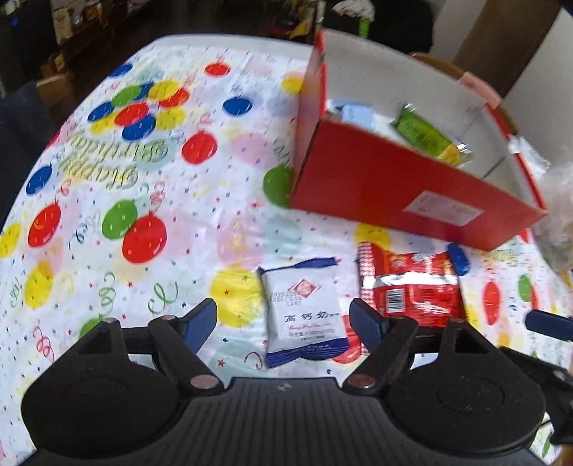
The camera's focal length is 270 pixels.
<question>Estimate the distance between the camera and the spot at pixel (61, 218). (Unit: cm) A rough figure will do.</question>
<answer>20</answer>
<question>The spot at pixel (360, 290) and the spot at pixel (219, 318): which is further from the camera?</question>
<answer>spot at pixel (360, 290)</answer>
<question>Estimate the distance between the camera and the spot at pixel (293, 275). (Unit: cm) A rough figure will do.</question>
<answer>21</answer>
